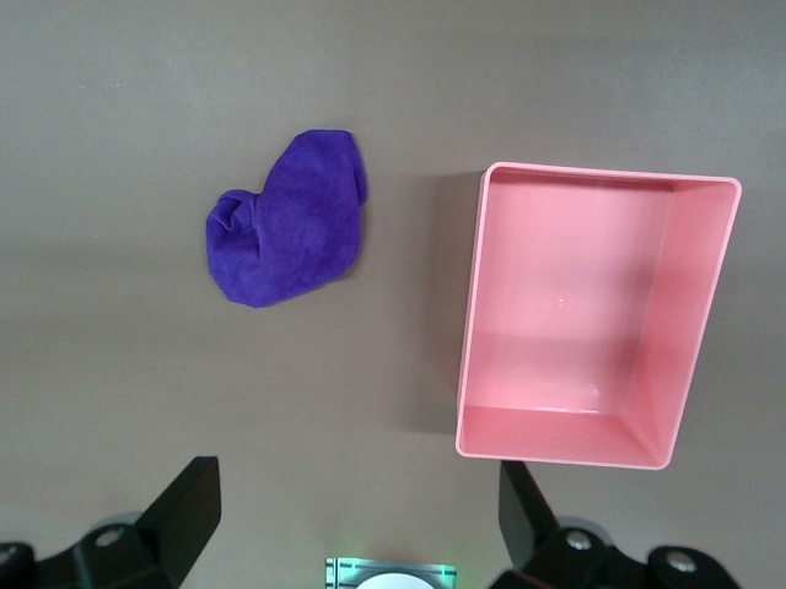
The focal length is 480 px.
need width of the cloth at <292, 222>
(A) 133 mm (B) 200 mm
A
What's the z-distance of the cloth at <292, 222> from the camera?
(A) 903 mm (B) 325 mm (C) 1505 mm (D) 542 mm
D
